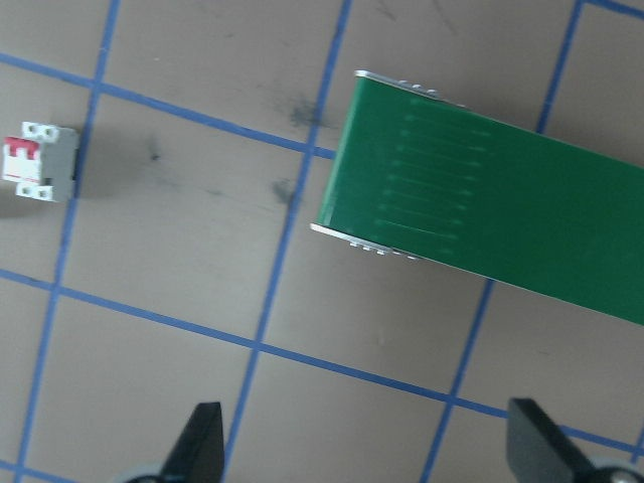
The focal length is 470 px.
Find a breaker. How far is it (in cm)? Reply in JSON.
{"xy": [40, 162], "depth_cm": 46.1}
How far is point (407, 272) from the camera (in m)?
0.54
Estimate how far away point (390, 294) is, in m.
0.54
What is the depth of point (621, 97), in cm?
51.4
